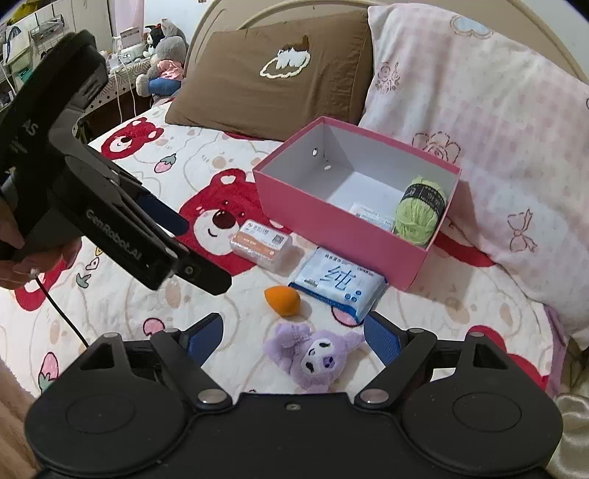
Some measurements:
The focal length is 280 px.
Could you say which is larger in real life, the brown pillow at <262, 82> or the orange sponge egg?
the brown pillow

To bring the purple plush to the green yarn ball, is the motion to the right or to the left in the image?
right

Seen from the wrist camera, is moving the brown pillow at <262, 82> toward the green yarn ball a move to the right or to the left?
right

